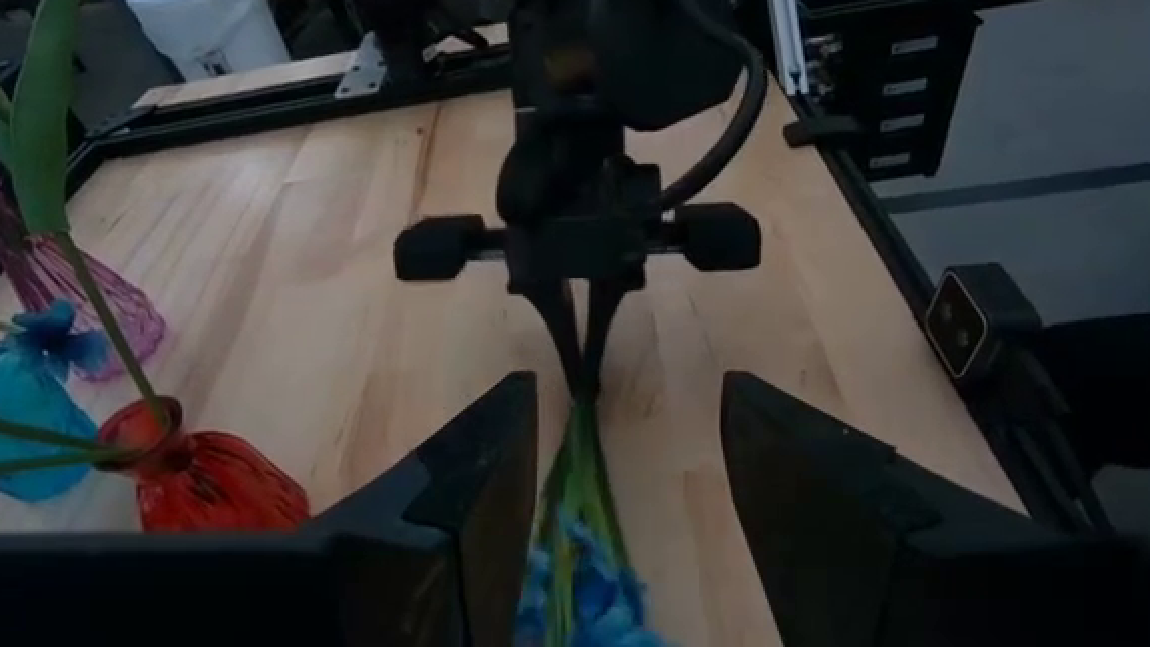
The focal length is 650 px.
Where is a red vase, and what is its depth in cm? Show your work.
Pixel: (213, 485)
Opposite edges: (103, 463), (271, 463)
Apparent size = 271 − 103 = 168 px
Actual size ≈ 7.2 cm
Depth = focal length × actual size ÷ apparent size = 650 × 7.2 ÷ 168 = 27.9 cm
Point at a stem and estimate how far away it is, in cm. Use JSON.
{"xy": [61, 235], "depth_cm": 24.3}
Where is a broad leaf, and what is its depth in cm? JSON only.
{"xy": [43, 93], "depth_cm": 22.4}
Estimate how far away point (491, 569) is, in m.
0.075
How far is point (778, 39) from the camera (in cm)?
60.0
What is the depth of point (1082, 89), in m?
1.984
